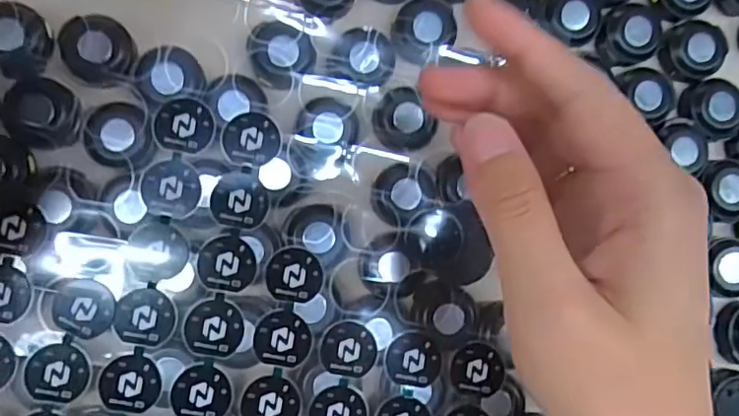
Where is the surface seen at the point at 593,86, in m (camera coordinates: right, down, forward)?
(0.063, -0.035, 0.161)

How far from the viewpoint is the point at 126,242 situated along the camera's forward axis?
0.232m

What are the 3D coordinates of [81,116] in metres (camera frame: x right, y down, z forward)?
(-0.123, -0.039, 0.236)

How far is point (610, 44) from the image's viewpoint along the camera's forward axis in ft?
0.902

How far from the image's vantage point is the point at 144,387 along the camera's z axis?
0.231m

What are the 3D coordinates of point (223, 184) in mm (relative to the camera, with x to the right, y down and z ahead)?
(-63, -10, 239)

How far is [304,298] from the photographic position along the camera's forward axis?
9.58 inches

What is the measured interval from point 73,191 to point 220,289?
2.89 inches

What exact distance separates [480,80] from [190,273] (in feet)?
0.464

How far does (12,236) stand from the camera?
0.224 m

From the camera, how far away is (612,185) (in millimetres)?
159

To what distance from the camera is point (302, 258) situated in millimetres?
244

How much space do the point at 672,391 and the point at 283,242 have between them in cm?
15.2

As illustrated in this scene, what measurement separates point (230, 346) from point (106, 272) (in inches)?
2.35

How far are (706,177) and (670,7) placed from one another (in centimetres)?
8.6

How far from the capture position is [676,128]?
0.909ft

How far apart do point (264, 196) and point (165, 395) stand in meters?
0.092

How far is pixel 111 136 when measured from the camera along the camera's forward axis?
23.4 centimetres
